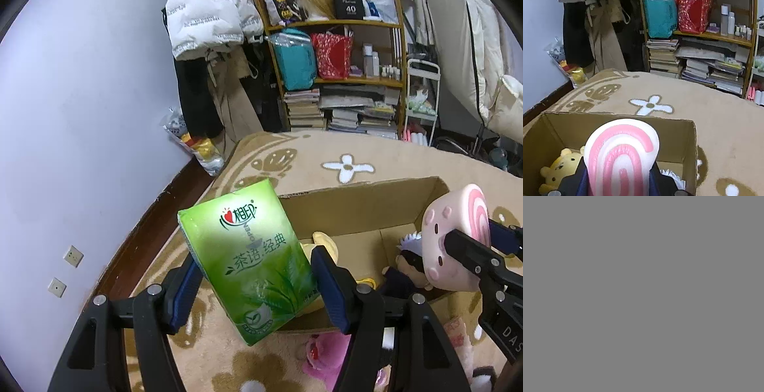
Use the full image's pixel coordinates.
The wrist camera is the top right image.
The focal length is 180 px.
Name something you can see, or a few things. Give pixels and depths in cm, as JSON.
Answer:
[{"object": "yellow bear plush", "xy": [561, 170], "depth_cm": 23.9}, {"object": "beige flower carpet", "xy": [760, 155], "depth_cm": 29.0}, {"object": "box", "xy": [550, 138], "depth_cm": 28.1}, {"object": "pink-and-white swirl squishy toy", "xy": [621, 178], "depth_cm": 9.5}, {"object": "cluttered bookshelf", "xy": [698, 42], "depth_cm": 103.1}]

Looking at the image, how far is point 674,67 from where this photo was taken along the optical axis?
3.741ft

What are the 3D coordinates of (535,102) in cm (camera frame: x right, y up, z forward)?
(-79.2, -1.4, 112.5)

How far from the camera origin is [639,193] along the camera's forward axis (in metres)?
0.09

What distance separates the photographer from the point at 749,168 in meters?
0.27

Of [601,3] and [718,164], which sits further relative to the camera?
[601,3]

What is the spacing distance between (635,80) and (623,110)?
156 mm

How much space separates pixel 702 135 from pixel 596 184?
300 mm

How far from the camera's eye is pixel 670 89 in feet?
1.66

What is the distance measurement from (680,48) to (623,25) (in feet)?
1.35

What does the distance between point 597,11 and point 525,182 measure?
101.7cm

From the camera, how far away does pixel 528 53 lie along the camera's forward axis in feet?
3.19

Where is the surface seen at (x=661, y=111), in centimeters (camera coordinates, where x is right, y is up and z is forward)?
(4.4, -3.2, 41.4)

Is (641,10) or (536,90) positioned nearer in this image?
(641,10)

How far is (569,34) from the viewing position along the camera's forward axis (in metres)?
0.98

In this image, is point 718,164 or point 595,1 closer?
point 718,164

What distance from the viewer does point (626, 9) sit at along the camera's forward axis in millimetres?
1114

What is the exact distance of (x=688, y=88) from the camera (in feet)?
1.66
